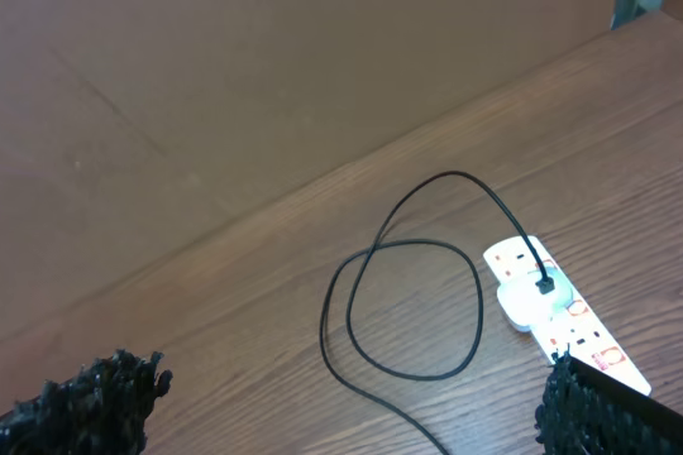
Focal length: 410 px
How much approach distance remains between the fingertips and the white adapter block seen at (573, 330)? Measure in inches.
10.2 in
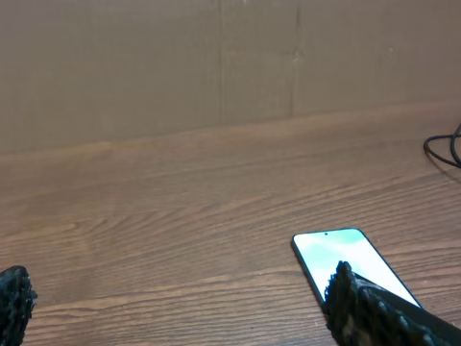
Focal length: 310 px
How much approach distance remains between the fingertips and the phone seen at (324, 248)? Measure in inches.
7.0 in
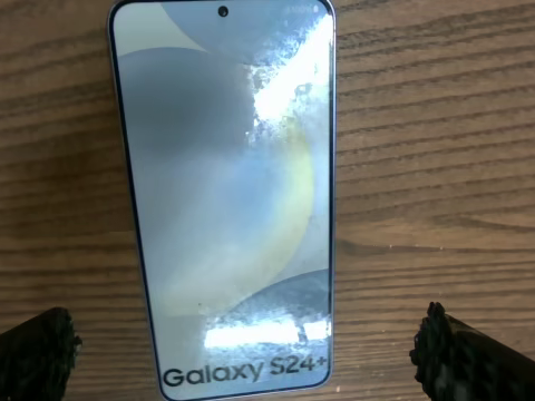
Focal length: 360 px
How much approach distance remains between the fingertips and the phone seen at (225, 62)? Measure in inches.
2.3 in
